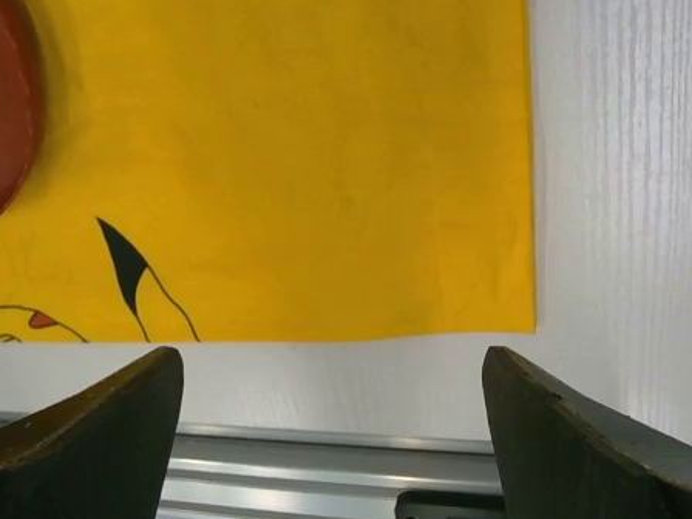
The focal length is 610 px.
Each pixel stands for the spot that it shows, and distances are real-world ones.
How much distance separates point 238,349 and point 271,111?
137mm

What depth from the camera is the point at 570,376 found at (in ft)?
0.964

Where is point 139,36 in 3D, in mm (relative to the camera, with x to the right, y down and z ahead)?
(-91, -98, 267)

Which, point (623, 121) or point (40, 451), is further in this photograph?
point (623, 121)

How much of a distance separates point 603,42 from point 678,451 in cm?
18.6

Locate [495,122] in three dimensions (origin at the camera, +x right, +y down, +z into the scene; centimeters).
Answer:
(6.1, -5.6, 24.8)

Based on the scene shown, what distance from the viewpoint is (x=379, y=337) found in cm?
30.8

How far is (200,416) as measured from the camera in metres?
0.369

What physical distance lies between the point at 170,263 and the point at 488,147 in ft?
0.566

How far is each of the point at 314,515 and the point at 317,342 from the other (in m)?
0.135

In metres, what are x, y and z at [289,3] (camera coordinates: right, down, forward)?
(-0.023, -0.103, 0.246)

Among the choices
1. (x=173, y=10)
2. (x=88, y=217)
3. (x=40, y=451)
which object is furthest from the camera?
(x=88, y=217)

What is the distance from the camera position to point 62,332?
0.362 m

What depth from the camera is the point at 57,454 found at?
8.2 centimetres

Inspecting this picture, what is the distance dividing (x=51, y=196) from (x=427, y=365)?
0.707 feet

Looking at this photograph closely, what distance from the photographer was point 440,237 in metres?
0.275

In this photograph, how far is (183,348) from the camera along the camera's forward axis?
0.346 metres

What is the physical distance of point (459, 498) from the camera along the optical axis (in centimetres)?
34.4

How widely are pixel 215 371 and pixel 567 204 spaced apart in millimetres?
212

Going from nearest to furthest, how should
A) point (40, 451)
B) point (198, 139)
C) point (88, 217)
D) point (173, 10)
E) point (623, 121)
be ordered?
point (40, 451), point (623, 121), point (173, 10), point (198, 139), point (88, 217)

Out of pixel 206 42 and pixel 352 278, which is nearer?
pixel 206 42

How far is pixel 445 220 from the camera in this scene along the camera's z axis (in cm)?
27.1
